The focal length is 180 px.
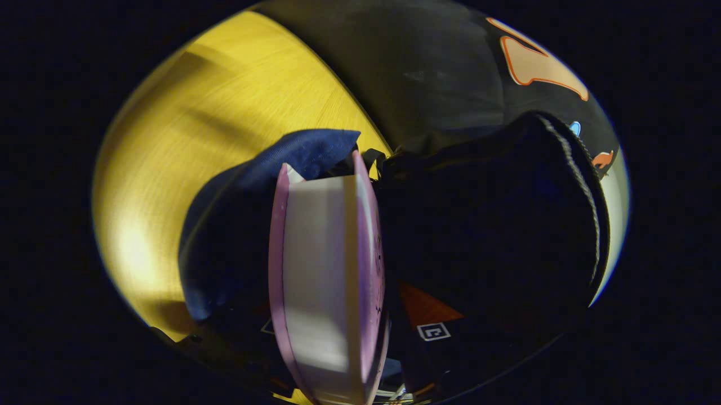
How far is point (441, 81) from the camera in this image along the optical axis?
229mm

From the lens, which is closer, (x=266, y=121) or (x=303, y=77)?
(x=266, y=121)

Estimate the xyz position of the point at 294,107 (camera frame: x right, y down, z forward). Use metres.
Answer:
(-0.076, -0.129, 0.169)

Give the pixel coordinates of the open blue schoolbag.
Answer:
(315, 149)

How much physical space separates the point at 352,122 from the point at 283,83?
17.2cm

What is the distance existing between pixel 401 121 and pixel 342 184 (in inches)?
15.34

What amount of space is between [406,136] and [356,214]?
0.429 meters

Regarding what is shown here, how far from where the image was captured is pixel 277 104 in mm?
146

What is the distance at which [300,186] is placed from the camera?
0.197 ft

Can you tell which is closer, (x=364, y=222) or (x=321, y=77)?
(x=364, y=222)

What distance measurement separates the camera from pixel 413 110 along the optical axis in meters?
0.327

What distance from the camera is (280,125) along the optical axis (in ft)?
0.498

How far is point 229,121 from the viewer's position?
0.100 meters

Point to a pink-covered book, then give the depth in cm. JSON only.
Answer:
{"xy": [329, 270], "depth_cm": 4.9}

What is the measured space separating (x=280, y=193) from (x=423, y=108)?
1.250ft

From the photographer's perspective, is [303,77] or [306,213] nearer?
[306,213]

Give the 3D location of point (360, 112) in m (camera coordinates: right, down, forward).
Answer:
(0.001, -0.229, 0.341)

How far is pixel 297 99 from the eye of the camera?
17.3 centimetres

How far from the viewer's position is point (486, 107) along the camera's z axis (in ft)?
0.822
